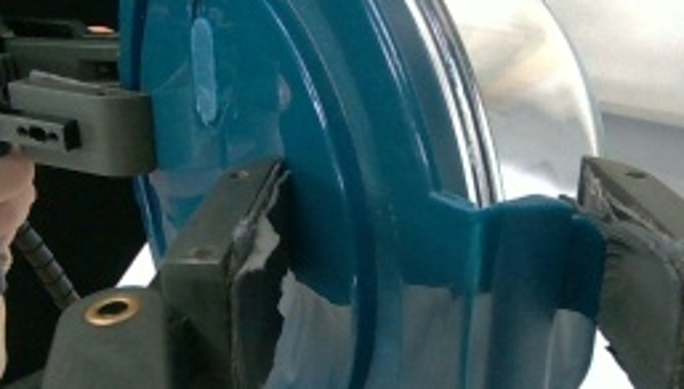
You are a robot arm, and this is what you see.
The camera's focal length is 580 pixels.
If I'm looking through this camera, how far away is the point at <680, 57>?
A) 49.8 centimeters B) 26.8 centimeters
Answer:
B) 26.8 centimeters
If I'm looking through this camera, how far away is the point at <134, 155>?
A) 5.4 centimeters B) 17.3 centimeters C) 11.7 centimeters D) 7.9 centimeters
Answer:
B) 17.3 centimeters
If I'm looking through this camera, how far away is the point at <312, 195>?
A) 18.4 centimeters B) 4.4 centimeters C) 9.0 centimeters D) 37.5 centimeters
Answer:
C) 9.0 centimeters
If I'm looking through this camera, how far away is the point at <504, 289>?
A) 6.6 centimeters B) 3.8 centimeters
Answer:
A) 6.6 centimeters
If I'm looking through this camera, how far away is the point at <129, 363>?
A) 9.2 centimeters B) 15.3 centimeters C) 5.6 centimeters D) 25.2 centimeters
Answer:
C) 5.6 centimeters
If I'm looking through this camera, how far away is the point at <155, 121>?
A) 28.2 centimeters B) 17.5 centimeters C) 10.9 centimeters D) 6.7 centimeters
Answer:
B) 17.5 centimeters
